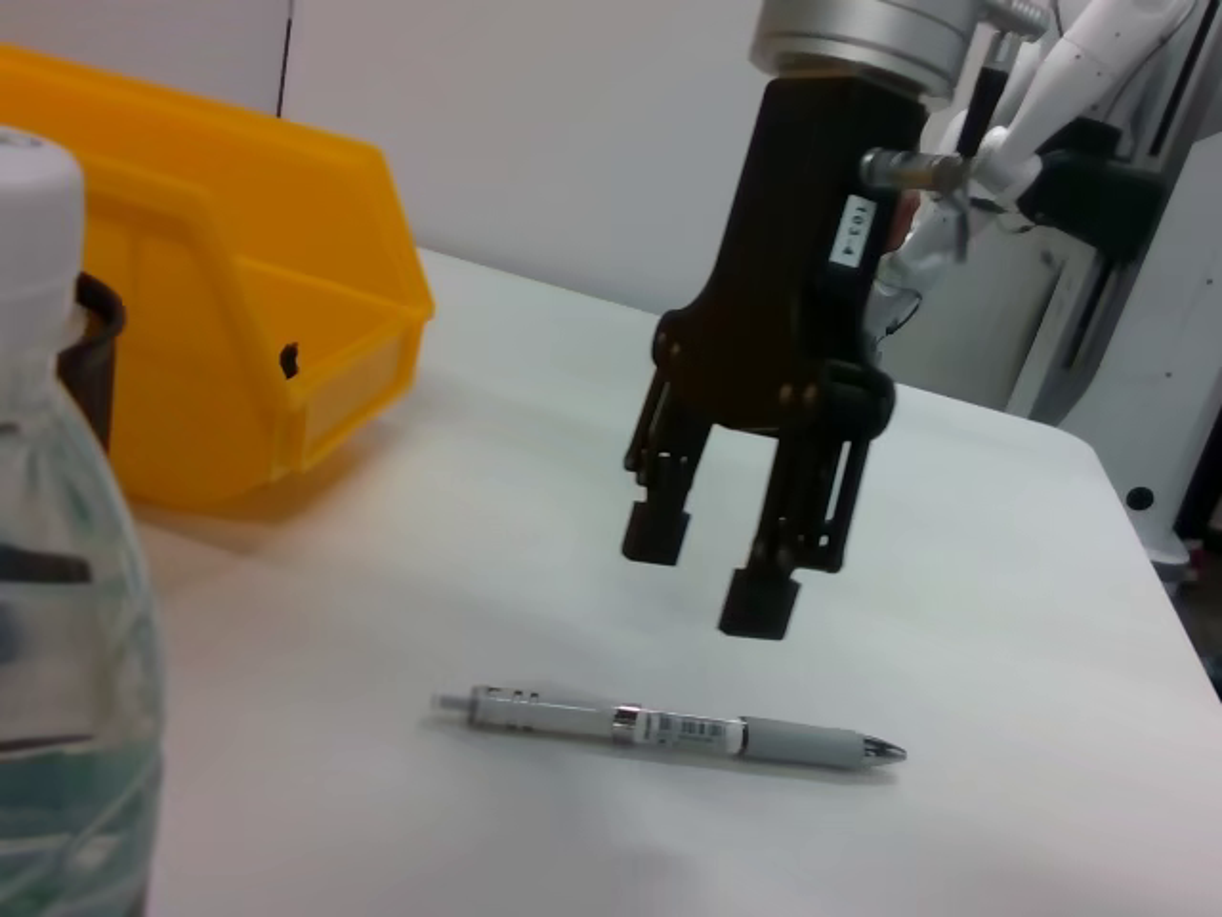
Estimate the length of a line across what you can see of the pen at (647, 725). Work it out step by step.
True span ~ 14.8 cm
Opposite edges: (433, 701), (906, 756)
Apparent span = sqrt((906 - 433)**2 + (756 - 701)**2) = 476 px
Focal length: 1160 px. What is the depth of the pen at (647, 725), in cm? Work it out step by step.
Distance = focal length * true span / apparent span = 1160 * 14.8 / 476 = 36.1 cm
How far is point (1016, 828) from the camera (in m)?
0.360
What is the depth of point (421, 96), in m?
0.803
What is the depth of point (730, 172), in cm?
78.7
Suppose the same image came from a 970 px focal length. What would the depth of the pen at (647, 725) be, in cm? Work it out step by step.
Distance = focal length * true span / apparent span = 970 * 14.8 / 476 = 30.2 cm
